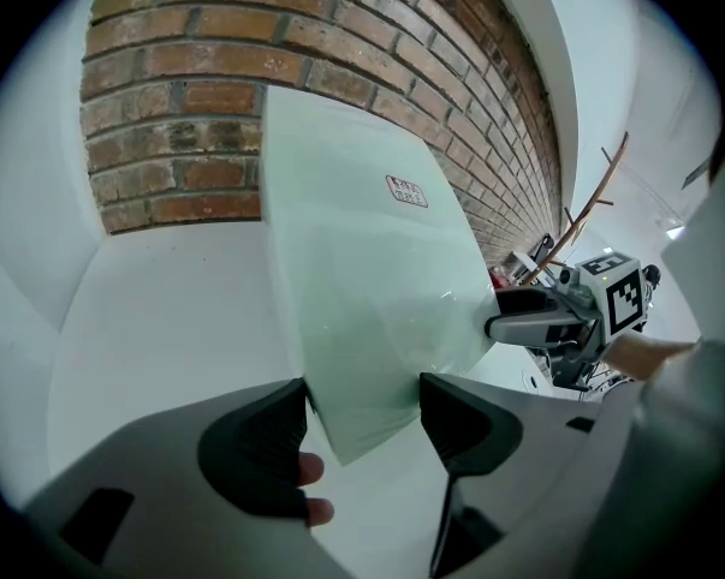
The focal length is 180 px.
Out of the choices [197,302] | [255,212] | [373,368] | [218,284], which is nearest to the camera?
[373,368]

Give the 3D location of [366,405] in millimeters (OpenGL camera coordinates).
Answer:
(2, -57, -80)

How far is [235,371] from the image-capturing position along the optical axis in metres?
0.144

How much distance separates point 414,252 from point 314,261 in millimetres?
63

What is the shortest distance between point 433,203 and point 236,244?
0.279 metres

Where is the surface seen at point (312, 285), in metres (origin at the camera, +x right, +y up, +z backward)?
(-0.023, 0.002, -0.083)

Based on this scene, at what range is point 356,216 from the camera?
0.101 meters

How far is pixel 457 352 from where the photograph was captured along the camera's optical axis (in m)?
0.115

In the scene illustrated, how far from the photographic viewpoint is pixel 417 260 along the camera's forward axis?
11.3 cm

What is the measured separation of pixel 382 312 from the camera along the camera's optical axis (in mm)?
96

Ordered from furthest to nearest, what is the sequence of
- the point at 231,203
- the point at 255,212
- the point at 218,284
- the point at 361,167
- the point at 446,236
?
the point at 255,212
the point at 231,203
the point at 218,284
the point at 446,236
the point at 361,167

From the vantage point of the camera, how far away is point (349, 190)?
0.103 m

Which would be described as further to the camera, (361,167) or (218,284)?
(218,284)

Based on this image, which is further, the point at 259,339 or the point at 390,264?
the point at 259,339

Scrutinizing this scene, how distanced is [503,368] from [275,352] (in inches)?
14.76

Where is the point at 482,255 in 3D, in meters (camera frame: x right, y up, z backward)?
(0.759, 0.218, -1.025)

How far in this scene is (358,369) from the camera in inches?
3.26

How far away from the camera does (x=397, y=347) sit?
0.314ft

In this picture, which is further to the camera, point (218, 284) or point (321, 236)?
point (218, 284)

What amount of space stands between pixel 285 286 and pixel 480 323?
0.149m

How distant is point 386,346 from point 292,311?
5.1 cm

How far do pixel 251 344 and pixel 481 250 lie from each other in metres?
1.171

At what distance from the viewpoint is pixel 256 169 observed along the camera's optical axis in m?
0.242
